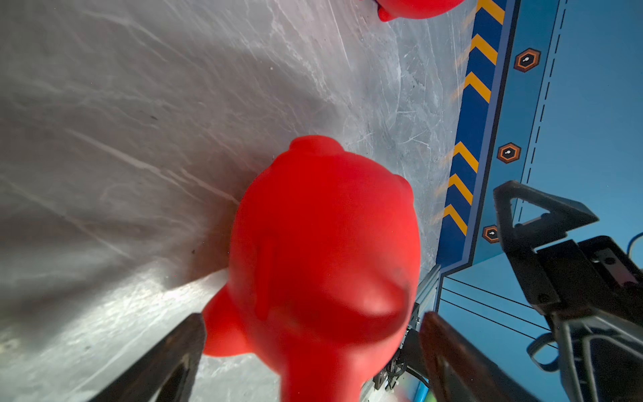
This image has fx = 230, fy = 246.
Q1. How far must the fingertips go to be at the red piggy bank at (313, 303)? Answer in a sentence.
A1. The fingertips are 1.8 cm from the red piggy bank at (313, 303).

